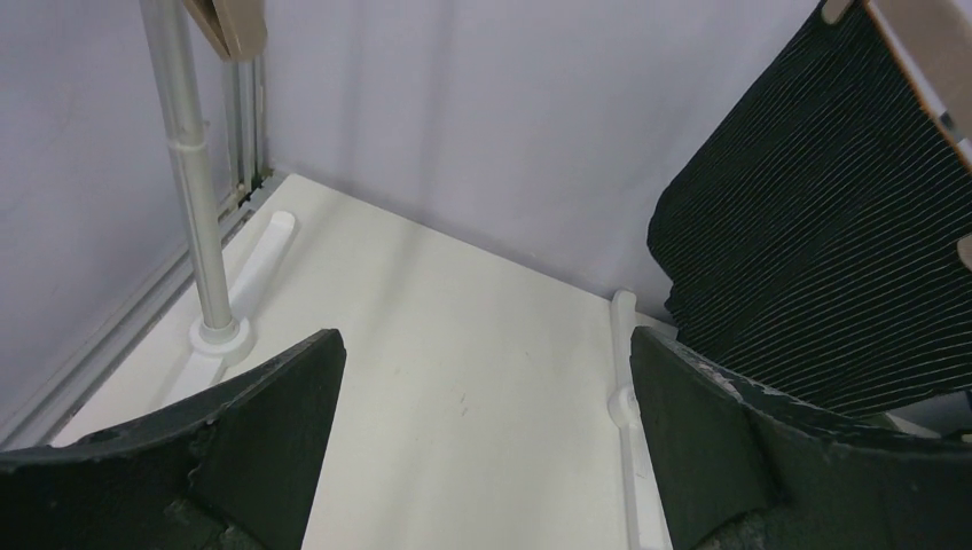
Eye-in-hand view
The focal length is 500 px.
1. If you ran np.fliplr on the photo, which side would the white rack post located at x=189, y=172 appear on, left or right?
[a] right [b] left
a
2. To make the black pinstriped underwear located at x=825, y=253 bump the white rack post located at x=189, y=172 by a sideways shove, should the shove go leftward or rightward, as the camera sees it?
[a] leftward [b] rightward
a
3. For a person standing where the camera is and facing the same way, which hand, left or right, is nearer to the black pinstriped underwear located at x=825, y=253?
[a] right [b] left
a
